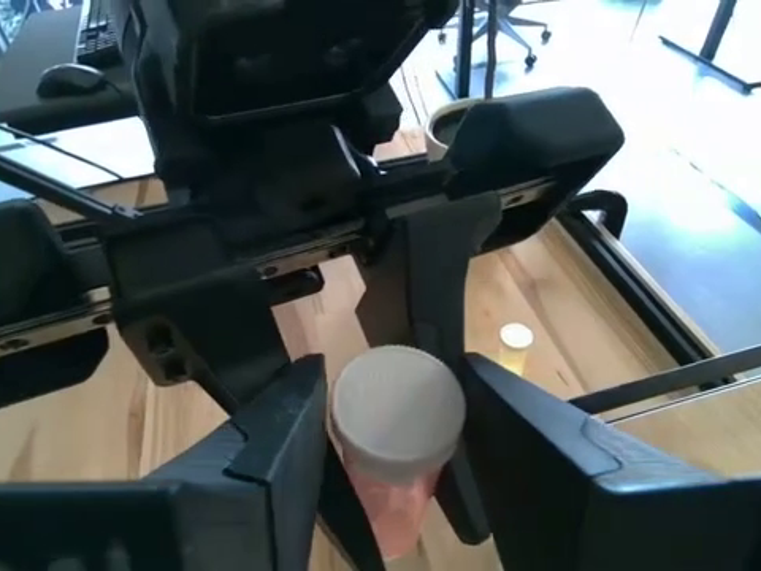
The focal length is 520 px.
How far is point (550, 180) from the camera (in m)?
0.15
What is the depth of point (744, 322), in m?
1.54
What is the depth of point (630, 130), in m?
2.35
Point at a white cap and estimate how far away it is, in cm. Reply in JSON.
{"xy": [398, 395], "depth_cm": 10.2}
